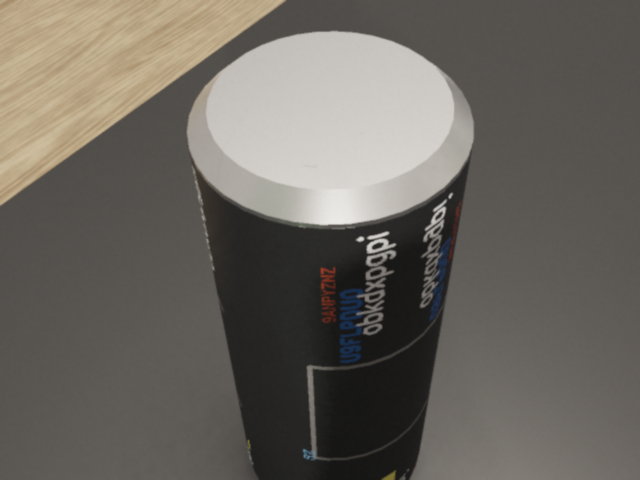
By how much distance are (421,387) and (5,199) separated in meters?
1.279

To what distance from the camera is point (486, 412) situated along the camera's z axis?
246 mm

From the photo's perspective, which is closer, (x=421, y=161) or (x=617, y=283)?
(x=421, y=161)

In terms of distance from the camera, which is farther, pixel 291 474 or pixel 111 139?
pixel 111 139

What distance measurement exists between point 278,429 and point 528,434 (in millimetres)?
95

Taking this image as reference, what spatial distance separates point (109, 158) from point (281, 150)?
21.6 cm

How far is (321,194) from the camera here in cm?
12.5

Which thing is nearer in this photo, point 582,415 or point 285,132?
point 285,132

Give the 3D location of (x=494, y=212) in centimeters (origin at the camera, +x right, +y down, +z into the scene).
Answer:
(6.9, -1.1, 30.4)

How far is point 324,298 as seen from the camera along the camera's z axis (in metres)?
0.140

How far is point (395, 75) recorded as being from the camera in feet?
0.475

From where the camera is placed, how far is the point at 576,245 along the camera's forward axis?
0.292m

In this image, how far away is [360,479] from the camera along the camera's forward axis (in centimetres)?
20.1

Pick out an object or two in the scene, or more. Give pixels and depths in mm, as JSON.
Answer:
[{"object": "can", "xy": [331, 245], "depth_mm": 129}]

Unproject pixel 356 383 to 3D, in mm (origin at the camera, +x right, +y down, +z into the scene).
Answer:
(8, 31, 164)

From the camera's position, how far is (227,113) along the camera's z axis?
138 mm

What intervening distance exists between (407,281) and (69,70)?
156.0 centimetres

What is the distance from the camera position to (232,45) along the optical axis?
0.382 meters
